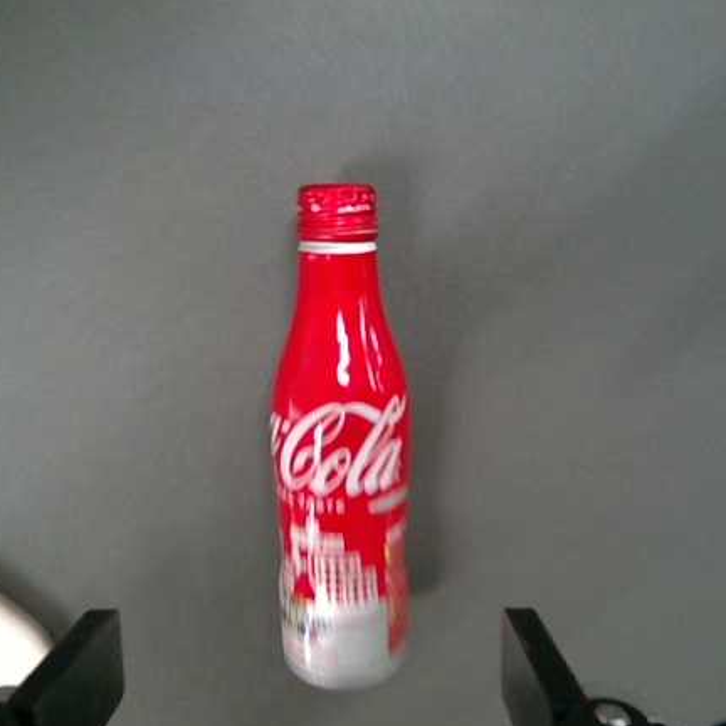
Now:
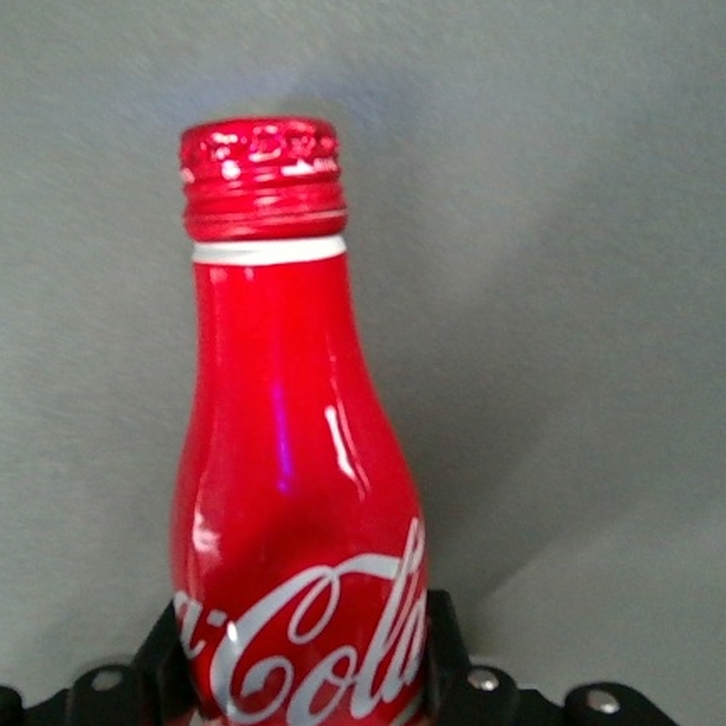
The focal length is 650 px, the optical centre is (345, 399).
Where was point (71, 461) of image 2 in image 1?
[215, 359]
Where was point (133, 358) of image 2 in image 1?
[258, 300]
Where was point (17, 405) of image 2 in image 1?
[189, 323]
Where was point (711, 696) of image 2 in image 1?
[590, 542]
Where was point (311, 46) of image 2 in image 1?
[374, 136]
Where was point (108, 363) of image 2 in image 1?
[244, 302]
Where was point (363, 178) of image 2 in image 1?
[397, 208]
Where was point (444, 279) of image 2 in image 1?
[438, 268]
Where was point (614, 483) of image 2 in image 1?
[532, 396]
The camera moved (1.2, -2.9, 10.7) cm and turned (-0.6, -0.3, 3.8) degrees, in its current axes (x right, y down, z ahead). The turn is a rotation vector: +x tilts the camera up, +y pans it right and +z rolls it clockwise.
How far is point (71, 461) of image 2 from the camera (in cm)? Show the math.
Same point in image 1: (215, 359)
Lens distortion: small
Without the rotation = (215, 359) rotated by (0.6, 0.3, -3.8) degrees = (216, 361)
Shift in x = 216 - 71 = 145 px
Pixels from centre = 216 - 345 = -129 px
Depth = (focal length * move right - pixels from centre * move ahead) / shift = (650 * 1.2 - (-129) * 10.7) / 145 = (780 - (-1380.3)) / 145 = 2160.3 / 145 = 14.9 cm
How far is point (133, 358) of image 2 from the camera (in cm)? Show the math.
Same point in image 1: (258, 300)
Lens distortion: small
Without the rotation = (258, 300) rotated by (0.6, 0.3, -3.8) degrees = (255, 299)
Shift in x = 255 - 133 = 122 px
Pixels from centre = 255 - 345 = -90 px
Depth = (focal length * move right - pixels from centre * move ahead) / shift = (650 * 1.2 - (-90) * 10.7) / 122 = (780 - (-963)) / 122 = 1743 / 122 = 14.3 cm
